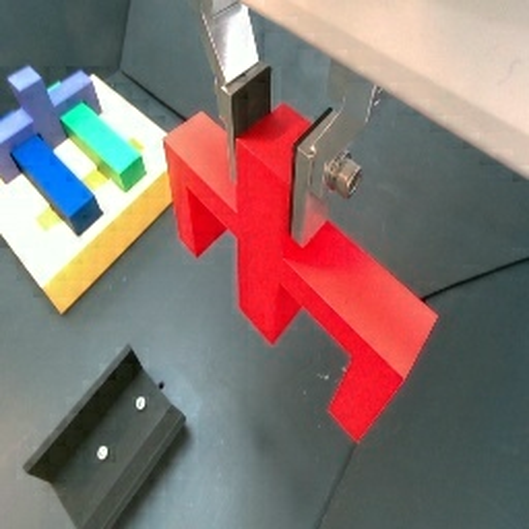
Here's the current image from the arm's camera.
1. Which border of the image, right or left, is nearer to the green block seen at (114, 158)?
left
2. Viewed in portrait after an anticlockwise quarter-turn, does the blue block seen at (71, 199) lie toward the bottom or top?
bottom
